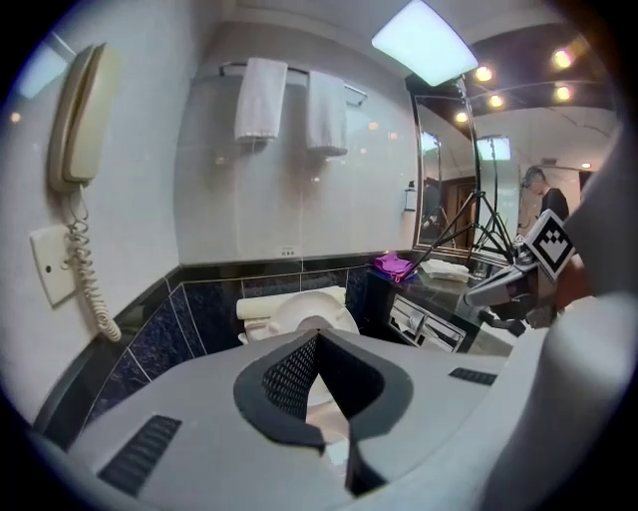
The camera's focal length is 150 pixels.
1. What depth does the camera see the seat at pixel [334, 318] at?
Roughly 449 millimetres.
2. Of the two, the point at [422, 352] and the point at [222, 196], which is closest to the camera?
The point at [422, 352].
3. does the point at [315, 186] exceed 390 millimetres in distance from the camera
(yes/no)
Yes.
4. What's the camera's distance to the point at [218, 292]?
Roughly 506 millimetres.
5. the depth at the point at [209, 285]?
Roughly 488 millimetres.
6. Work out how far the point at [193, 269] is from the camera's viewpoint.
Roughly 453 millimetres.
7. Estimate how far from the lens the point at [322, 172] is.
Roughly 549 millimetres.
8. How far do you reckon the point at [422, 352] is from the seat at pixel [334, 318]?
Roughly 419 millimetres.
